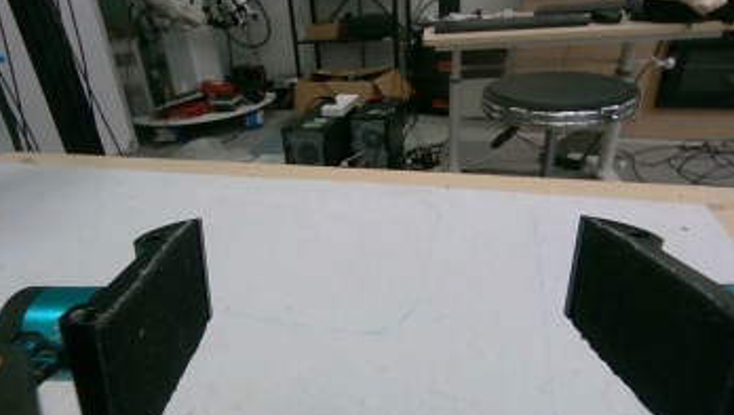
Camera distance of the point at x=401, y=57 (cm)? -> About 301.1 cm.
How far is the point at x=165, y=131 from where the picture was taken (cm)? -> Close to 285.5 cm.
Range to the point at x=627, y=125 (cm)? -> Its depth is about 231.6 cm.
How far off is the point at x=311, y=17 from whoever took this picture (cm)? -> I'd estimate 337.9 cm.
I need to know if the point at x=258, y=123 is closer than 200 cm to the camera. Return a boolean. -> false
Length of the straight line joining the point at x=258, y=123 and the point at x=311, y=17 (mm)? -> The distance is about 937 mm.
